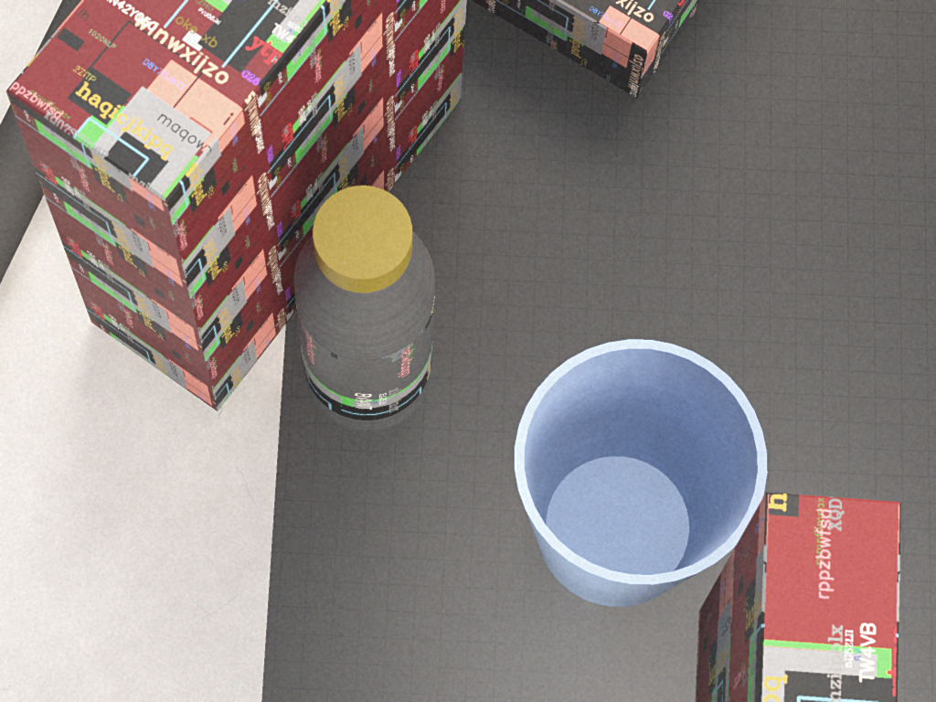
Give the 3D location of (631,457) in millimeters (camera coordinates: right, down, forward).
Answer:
(57, 37, 898)

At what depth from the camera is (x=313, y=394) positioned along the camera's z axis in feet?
2.929

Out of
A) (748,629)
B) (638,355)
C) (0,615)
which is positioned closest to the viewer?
(748,629)

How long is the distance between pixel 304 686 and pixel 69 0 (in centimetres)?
26.1

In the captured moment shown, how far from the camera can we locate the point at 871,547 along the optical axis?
721 mm

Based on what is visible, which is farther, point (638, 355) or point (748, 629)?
point (638, 355)

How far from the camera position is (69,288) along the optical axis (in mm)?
916

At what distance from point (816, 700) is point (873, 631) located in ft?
0.084

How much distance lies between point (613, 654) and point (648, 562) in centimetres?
3.4

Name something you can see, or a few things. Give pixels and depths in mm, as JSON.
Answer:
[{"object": "bottle", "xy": [365, 311], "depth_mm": 792}, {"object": "cup", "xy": [637, 469], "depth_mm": 897}]

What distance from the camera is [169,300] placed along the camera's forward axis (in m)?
0.802

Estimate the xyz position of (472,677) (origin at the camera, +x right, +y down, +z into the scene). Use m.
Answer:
(0.001, 0.112, 0.878)

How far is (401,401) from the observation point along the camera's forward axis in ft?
2.883

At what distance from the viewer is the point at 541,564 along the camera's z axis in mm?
890

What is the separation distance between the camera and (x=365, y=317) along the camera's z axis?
79.4 centimetres

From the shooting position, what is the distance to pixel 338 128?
0.814 metres

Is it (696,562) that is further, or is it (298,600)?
(298,600)

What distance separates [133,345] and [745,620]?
0.260m
